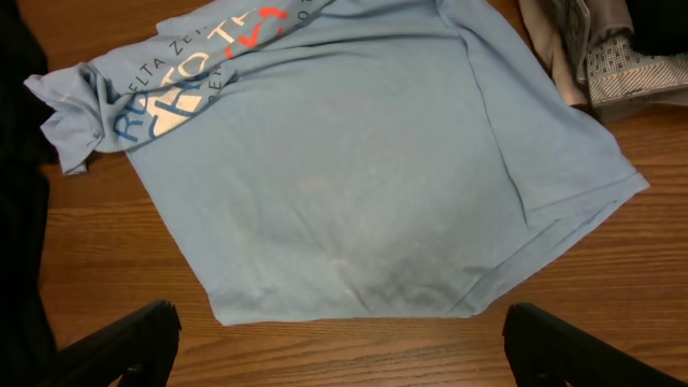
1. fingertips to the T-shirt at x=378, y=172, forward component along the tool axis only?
27.2 centimetres
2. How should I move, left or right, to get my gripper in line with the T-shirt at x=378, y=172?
right
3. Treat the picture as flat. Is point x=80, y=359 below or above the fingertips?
below
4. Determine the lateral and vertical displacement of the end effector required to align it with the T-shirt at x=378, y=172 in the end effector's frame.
3.8 centimetres right / 6.3 centimetres down
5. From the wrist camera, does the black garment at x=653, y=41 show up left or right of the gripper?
right
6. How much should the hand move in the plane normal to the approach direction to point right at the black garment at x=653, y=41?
20.8 centimetres right / 6.7 centimetres up
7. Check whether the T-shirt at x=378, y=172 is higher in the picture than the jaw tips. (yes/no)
yes
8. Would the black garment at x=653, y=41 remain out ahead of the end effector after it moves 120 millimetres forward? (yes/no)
yes
